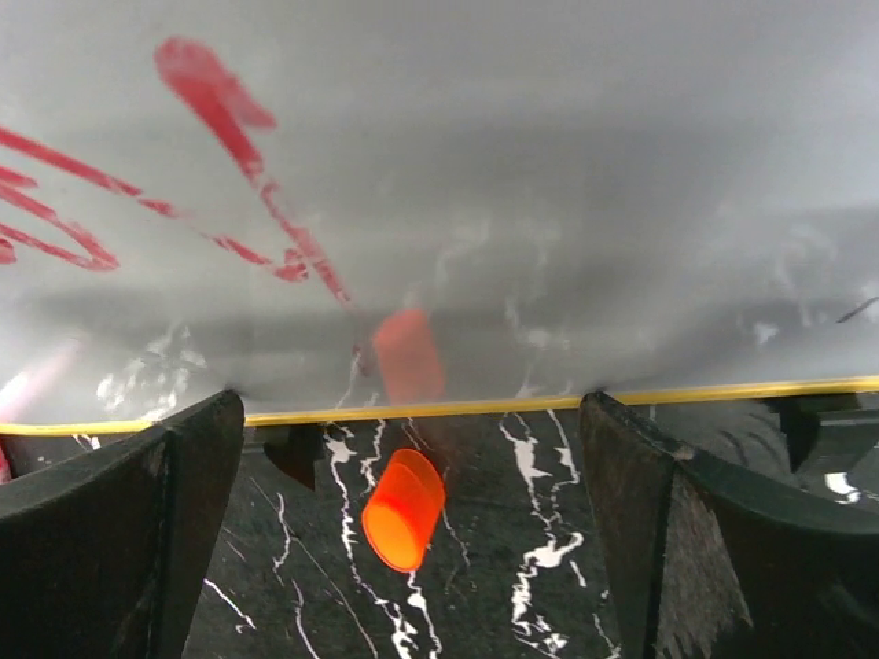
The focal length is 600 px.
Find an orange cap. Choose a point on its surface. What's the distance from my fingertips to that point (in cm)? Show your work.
Where the fingertips would meet: pixel (407, 406), depth: about 14.9 cm
Orange cap: pixel (403, 508), depth: about 17.7 cm
Forward = object depth - fingertip depth = 17.7 - 14.9 = 2.8 cm
Right of the fingertips: about -0.3 cm
Down from the fingertips: about 3.4 cm
Distance = sqrt(forward^2 + right^2 + down^2) = sqrt(2.8^2 + (-0.3)^2 + 3.4^2) = 4.4 cm
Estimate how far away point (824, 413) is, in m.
0.163
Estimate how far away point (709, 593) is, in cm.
8.0
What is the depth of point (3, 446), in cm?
24.9
